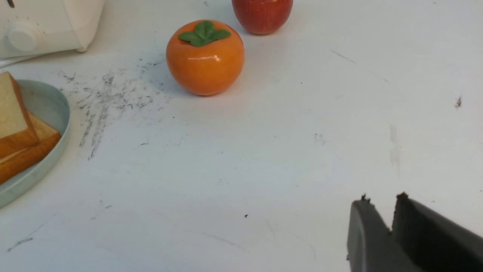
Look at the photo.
Q1. In the picture, would the orange persimmon be moved right or left to get to the plate at x=46, y=102?
A1. Left

Q2. Relative to the orange persimmon at x=205, y=49, where is the toast at x=16, y=163 along the camera's left/right, up/down and forward/back axes? Measure in centimetres.
A2. Left: 15 centimetres, down: 11 centimetres, back: 4 centimetres

Q3. Is the orange persimmon wider than what fits between fingers that open to 4 centimetres? (yes/no)
A3. Yes

Q4. With respect to the orange persimmon, does the plate at x=46, y=102 appear down or up in the frame?
A4. Down

